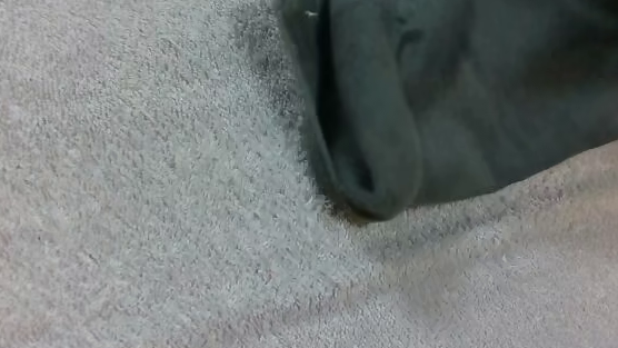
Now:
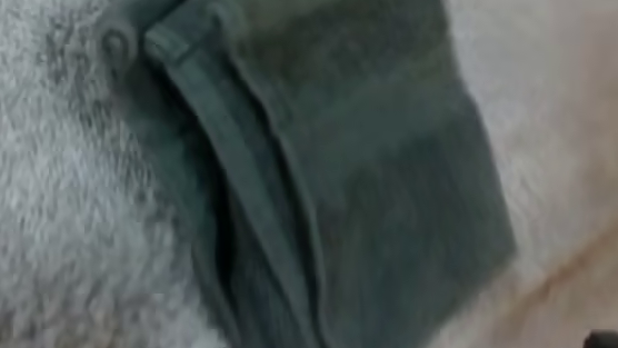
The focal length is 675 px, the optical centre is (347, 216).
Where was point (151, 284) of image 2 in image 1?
[277, 124]
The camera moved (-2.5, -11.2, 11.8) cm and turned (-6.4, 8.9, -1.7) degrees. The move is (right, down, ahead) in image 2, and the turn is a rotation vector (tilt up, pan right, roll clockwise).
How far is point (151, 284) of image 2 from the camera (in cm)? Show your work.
Same point in image 1: (277, 124)
Lens distortion: small
Without the rotation = (277, 124) rotated by (6.4, -8.9, 1.7) degrees = (170, 38)
Shift in y = 38 - 284 = -246 px
Pixels from centre = 38 - 216 = -178 px
Depth = (focal length * move down - pixels from centre * move ahead) / shift = (675 * (-11.2) - (-178) * 11.8) / (-246) = (-7560 - (-2100.4)) / (-246) = -5459.6 / (-246) = 22.2 cm
